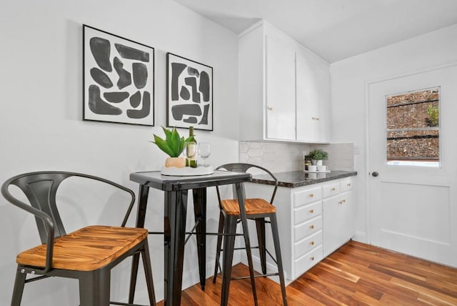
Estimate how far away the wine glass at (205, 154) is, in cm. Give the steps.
Opposite edges: (203, 142), (205, 166)
Actual span: about 15.9 cm
Span in the image = sqrt((205 - 203)^2 + (166 - 142)^2) = 24 px
Focal length: about 230 px
Distance from the camera = focal length * actual span / span in the image = 230 * 15.9 / 24 = 152.4 cm
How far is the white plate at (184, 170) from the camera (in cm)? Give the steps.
Opposite edges: (160, 172), (214, 170)
Actual span: about 30.5 cm
Span in the image = sqrt((214 - 160)^2 + (172 - 170)^2) = 54 px
Distance from the camera = focal length * actual span / span in the image = 230 * 30.5 / 54 = 129.9 cm
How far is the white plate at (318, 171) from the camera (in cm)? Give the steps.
Opposite edges: (303, 171), (331, 171)
Actual span: about 35.5 cm
Span in the image = 331 - 303 = 28 px
Distance from the camera = focal length * actual span / span in the image = 230 * 35.5 / 28 = 291.6 cm
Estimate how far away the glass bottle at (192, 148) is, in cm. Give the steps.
Opposite edges: (191, 126), (191, 167)
Actual span: about 25.2 cm
Span in the image = 167 - 126 = 41 px
Distance from the camera = focal length * actual span / span in the image = 230 * 25.2 / 41 = 141.4 cm
